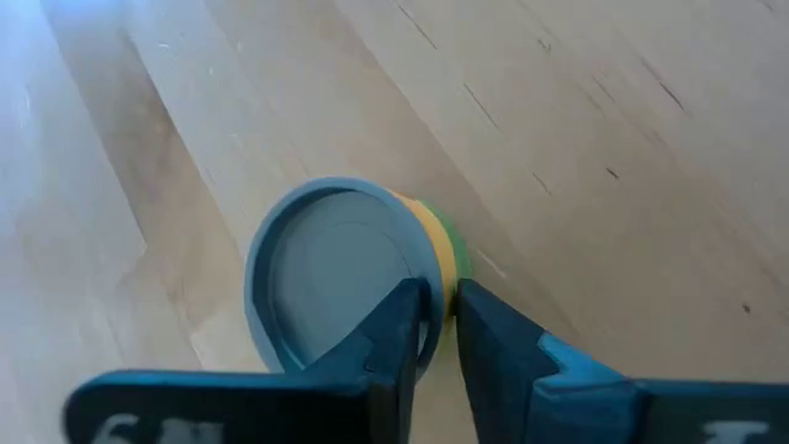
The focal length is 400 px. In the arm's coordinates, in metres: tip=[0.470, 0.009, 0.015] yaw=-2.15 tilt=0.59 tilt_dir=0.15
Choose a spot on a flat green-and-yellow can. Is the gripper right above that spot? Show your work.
Flat green-and-yellow can: pixel (339, 265)
Where the gripper would land: (434, 295)
Gap right in the image ≈ -0.027 m
Gap up in the image ≈ 0.008 m
Image right, in the arm's axes = (cos(yaw), sin(yaw)) = (cos(-2.15), sin(-2.15)) = (-0.547, -0.837)
Image up, in the arm's axes = (-sin(yaw), cos(yaw)) = (0.837, -0.547)
Move = gap right × image right + gap up × image up = -0.027 × (-0.547, -0.837) + 0.008 × (0.837, -0.547) = (0.021, 0.018) m
Target = tip + move = (0.470, 0.009) + (0.021, 0.018) = (0.491, 0.027) m
Distance to move = √(0.021² + 0.018²) = 0.028 m
Lined up (within 0.02 m)? 0.028 ≥ 0.02, so no
